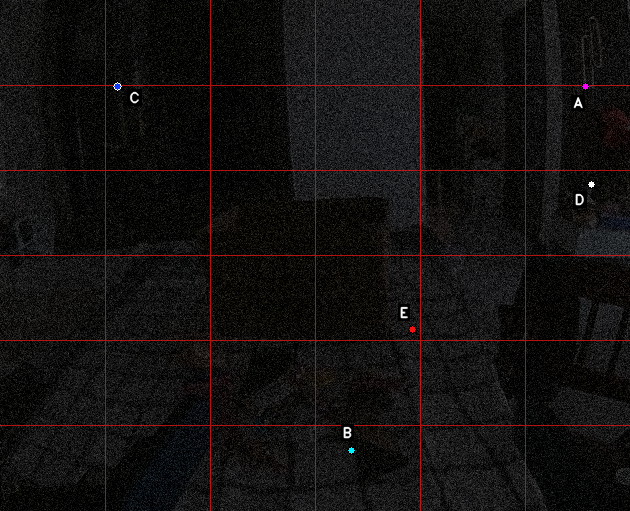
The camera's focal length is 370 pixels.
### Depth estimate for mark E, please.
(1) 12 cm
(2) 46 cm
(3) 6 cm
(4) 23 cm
2

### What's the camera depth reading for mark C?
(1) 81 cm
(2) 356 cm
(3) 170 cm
3

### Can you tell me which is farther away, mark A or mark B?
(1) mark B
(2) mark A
2

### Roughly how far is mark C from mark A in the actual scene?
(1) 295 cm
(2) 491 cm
1

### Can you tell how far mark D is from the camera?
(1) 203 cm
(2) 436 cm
1

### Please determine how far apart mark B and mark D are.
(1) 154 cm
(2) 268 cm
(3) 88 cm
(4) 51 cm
2

